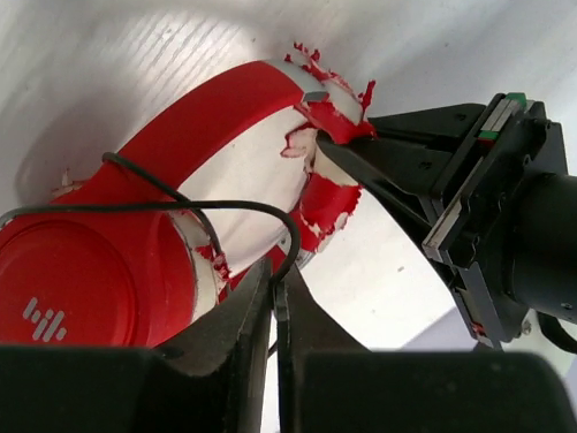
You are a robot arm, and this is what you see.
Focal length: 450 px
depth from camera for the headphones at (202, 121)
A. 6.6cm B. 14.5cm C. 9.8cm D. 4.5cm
B
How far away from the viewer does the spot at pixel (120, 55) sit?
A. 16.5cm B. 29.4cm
A
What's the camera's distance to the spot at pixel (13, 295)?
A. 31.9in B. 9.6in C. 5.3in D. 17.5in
C
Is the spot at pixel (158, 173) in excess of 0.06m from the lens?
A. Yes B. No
A
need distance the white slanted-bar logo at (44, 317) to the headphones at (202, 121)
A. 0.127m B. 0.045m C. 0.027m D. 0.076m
D
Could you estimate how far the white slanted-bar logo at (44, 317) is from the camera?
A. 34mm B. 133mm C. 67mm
B
